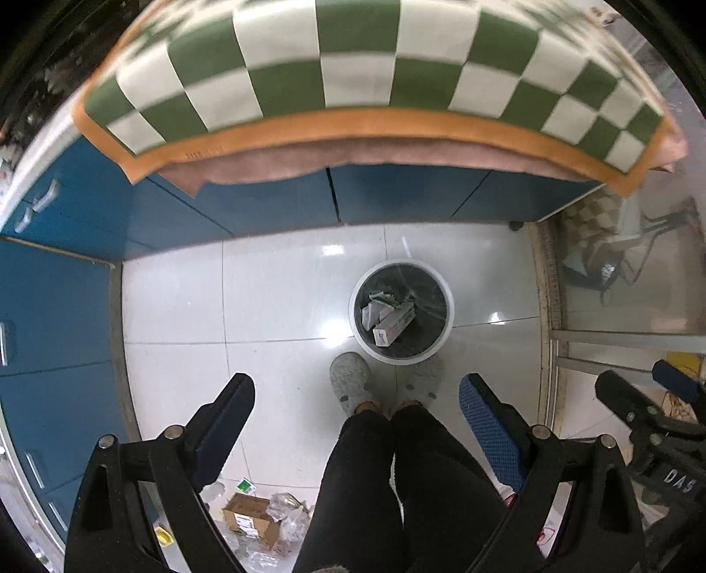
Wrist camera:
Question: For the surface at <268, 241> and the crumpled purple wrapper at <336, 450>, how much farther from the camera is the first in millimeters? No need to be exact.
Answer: I'd need a view that shows the crumpled purple wrapper, and this one doesn't.

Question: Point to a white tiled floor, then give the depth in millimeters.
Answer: <274, 300>, 912 mm

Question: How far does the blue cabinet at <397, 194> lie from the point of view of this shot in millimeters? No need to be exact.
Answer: 608 mm

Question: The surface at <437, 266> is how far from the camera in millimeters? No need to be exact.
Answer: 904 mm

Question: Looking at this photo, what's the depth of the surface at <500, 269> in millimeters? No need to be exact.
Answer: 897 mm

